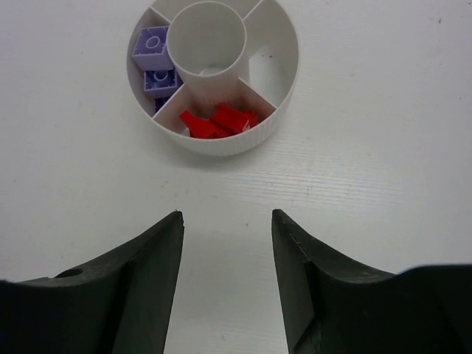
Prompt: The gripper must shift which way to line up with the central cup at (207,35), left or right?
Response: left

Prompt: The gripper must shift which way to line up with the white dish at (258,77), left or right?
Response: right

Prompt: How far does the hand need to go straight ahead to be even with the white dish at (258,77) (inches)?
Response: 8.2 in

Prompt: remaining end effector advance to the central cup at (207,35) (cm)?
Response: 17.9 cm

